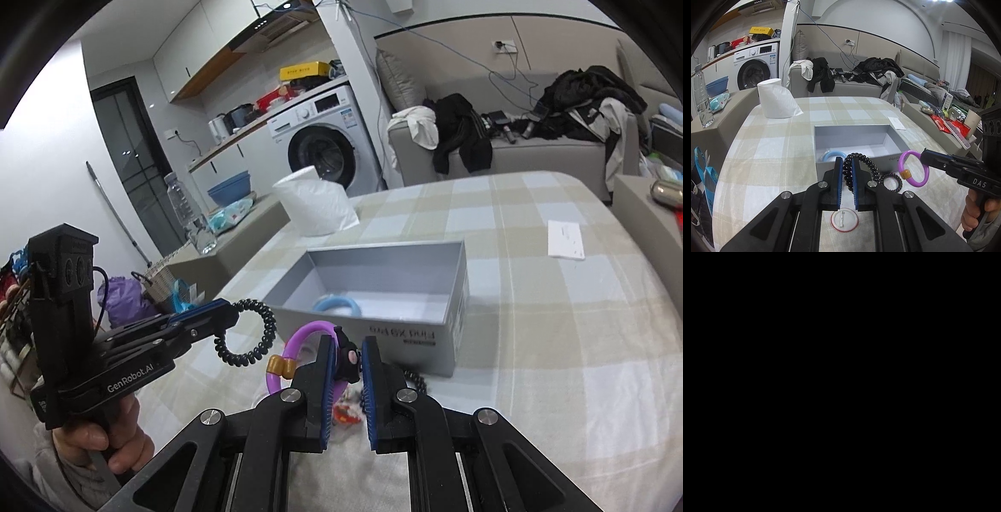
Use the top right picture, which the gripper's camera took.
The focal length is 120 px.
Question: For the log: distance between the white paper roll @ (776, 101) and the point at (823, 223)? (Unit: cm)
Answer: 36.0

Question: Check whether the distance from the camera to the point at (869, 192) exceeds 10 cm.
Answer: No.

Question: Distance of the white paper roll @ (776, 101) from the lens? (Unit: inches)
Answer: 13.0

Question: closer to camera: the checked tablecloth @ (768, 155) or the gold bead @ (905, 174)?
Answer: gold bead

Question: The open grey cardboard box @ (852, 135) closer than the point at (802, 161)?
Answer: No.

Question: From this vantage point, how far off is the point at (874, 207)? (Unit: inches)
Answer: 2.4

